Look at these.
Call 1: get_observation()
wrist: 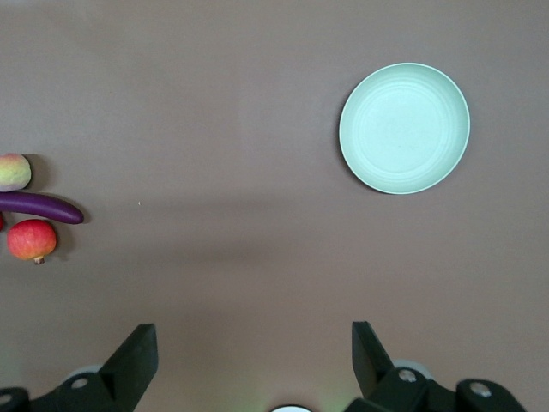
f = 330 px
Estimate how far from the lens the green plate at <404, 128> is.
59.0 centimeters

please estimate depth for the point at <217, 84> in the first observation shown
60.2 centimeters

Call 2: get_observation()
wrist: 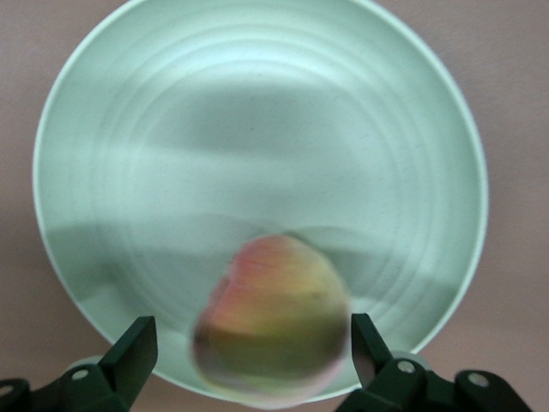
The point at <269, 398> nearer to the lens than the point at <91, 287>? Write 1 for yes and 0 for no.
1

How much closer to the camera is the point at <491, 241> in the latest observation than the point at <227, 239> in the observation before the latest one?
47.6 centimeters

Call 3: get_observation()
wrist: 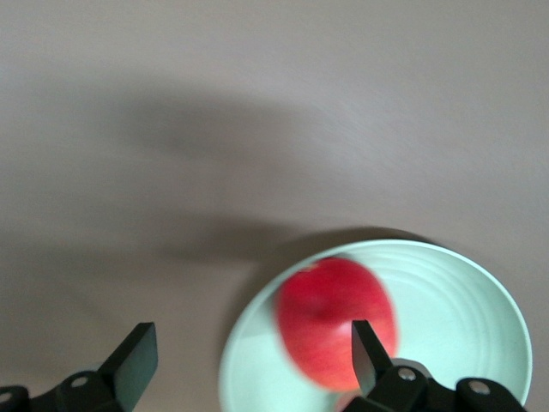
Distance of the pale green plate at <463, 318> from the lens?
24.9 centimeters

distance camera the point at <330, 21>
21.1 centimeters

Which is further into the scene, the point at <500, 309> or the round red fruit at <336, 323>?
the point at <500, 309>

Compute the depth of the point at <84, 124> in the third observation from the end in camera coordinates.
63.0 centimeters

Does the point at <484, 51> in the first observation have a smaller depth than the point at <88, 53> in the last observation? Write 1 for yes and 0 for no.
0

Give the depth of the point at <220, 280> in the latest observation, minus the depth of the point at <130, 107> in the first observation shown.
-37.1 centimeters

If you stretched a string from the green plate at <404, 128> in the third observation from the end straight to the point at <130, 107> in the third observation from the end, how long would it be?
50.4 centimeters

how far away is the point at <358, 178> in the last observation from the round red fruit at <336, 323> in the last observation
9.9 centimeters

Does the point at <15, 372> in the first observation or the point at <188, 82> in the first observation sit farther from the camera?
the point at <15, 372> in the first observation

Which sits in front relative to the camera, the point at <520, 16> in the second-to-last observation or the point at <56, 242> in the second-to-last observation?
the point at <520, 16> in the second-to-last observation

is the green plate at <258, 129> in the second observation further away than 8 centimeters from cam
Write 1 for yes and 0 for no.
1

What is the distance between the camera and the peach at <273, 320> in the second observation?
14.8 centimeters

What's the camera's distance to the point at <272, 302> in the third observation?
24.1 centimeters

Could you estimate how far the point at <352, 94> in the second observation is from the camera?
15.4 centimeters

